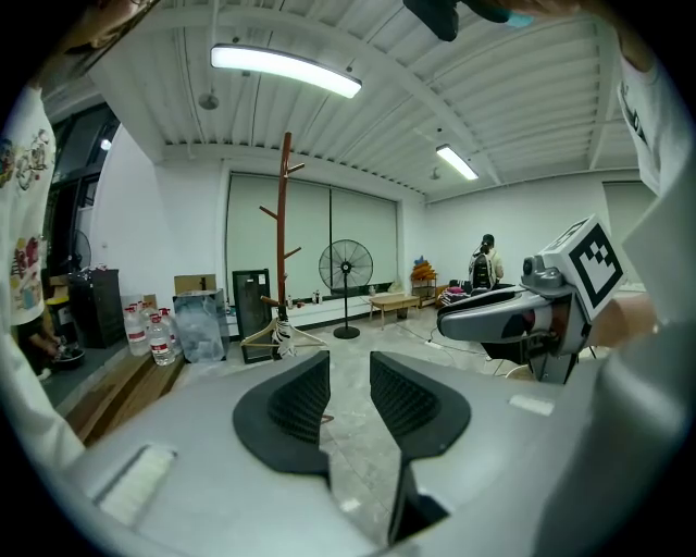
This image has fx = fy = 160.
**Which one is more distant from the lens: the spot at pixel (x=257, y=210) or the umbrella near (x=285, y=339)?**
The spot at pixel (x=257, y=210)

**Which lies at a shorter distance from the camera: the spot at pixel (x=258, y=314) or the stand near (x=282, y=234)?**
The stand near (x=282, y=234)

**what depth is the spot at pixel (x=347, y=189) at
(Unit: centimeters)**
298.7 cm

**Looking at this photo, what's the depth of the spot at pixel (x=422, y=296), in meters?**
3.892 m

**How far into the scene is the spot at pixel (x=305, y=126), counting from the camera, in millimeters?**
1659 mm

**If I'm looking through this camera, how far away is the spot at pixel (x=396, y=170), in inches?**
110.4 in

